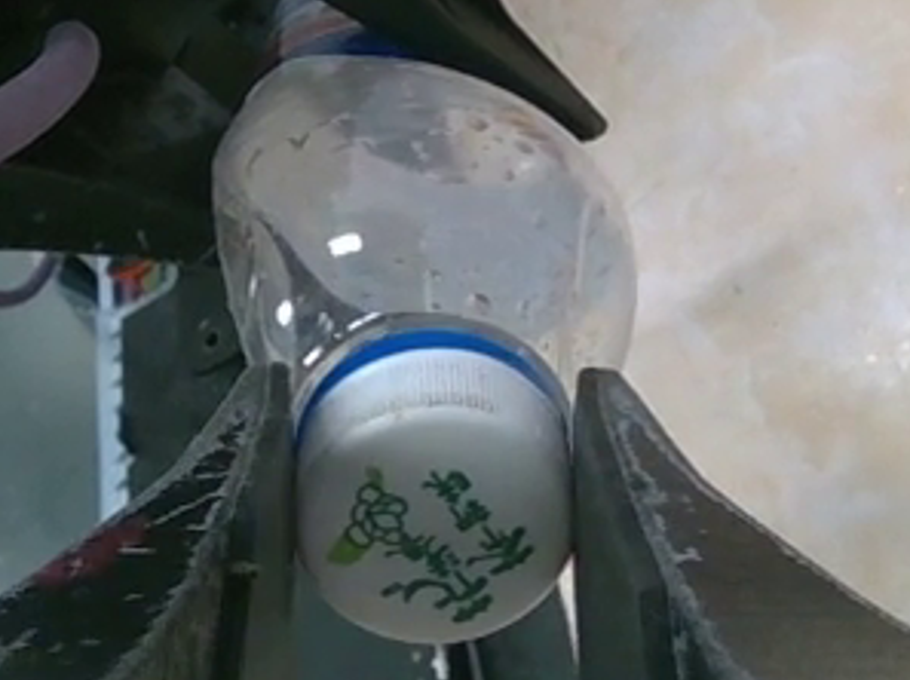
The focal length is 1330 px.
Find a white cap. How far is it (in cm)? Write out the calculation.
Pixel: (427, 516)
Opposite edges: (432, 317), (432, 644)
Size in the image = 644 − 317 = 327 px
Physical size ≈ 3.2 cm
Depth = focal length × physical size / size in the image = 1330 × 3.2 / 327 = 13.0 cm
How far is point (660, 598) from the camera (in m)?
0.085
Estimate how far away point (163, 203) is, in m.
0.221
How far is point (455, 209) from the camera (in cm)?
18.6
